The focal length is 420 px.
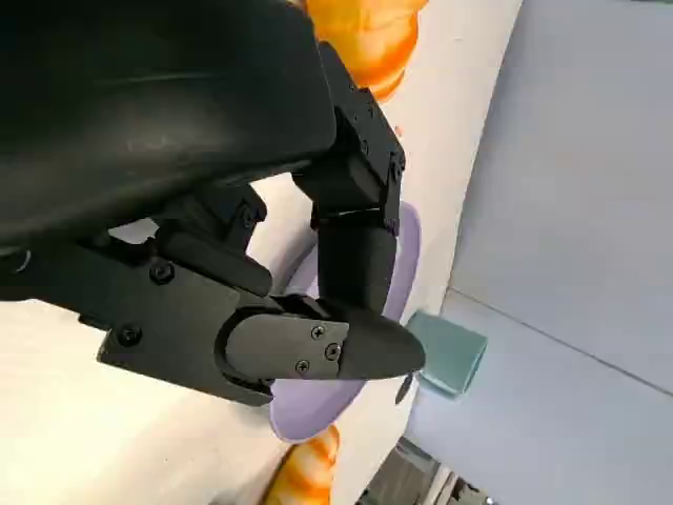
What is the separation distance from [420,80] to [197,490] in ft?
1.06

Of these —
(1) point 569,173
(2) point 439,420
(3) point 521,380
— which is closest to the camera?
(1) point 569,173

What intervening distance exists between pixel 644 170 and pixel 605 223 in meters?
0.07

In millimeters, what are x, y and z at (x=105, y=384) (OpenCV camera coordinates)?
(-99, 55, 172)

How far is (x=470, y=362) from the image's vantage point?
48.6 centimetres

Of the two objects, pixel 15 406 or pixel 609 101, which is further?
pixel 609 101

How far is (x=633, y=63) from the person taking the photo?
0.42 meters

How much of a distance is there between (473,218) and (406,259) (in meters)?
0.25

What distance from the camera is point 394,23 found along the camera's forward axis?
181mm

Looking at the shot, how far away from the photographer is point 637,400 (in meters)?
0.52

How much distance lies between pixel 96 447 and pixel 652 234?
54.0 centimetres

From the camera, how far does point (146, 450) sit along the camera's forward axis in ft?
0.68

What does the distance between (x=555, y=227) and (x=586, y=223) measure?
3.5 cm

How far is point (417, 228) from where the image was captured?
344mm

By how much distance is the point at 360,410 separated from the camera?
1.658 ft

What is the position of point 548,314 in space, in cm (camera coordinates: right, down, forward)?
(28.0, 8.2, 56.0)

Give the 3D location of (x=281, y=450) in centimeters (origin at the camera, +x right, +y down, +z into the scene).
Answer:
(-5.3, 17.1, 35.8)

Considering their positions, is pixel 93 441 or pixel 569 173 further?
pixel 569 173

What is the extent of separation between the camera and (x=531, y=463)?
2.137ft

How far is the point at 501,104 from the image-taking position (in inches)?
20.02

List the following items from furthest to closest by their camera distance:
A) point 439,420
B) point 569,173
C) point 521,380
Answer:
point 439,420 → point 521,380 → point 569,173

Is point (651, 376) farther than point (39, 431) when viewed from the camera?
Yes

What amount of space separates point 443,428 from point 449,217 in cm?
42.8
